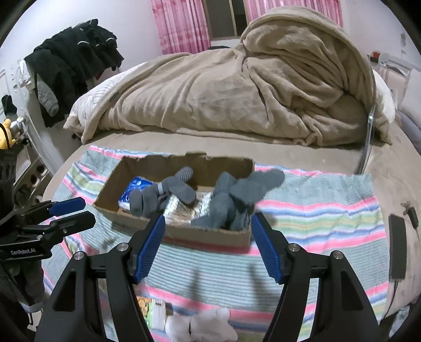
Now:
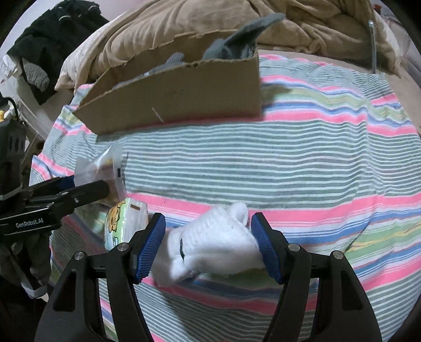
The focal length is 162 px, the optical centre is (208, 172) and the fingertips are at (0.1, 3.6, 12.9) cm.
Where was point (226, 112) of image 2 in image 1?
[224, 245]
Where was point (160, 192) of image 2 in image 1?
[172, 292]
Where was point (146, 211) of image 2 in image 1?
[164, 305]
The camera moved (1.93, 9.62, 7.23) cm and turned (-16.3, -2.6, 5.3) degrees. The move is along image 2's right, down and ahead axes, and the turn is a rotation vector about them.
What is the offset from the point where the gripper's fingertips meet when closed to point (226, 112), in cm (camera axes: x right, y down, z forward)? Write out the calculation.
Same point in image 1: (224, 245)
Lens distortion: too large to triangulate
Estimated depth ~ 15.5 cm
Right of the camera ~ 1.9 cm
Down from the camera ~ -6.0 cm
From the fingertips = (right, down, depth) - fingertips = (1.9, -6.0, 15.5) - (0.1, 3.6, 12.9) = (1.8, -9.6, 2.6) cm
Is that point where the fingertips would close? no
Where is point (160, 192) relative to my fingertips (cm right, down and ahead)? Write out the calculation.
Same point in image 1: (172, 292)
Lens distortion: too large to triangulate
Estimated depth ~ 14.9 cm
Right of the camera ~ -4.6 cm
Down from the camera ~ 1.9 cm
From the fingertips = (right, down, depth) - fingertips = (-4.6, 1.9, 14.9) - (0.1, 3.6, 12.9) = (-4.7, -1.7, 2.0) cm
Is that point where the fingertips would close? no
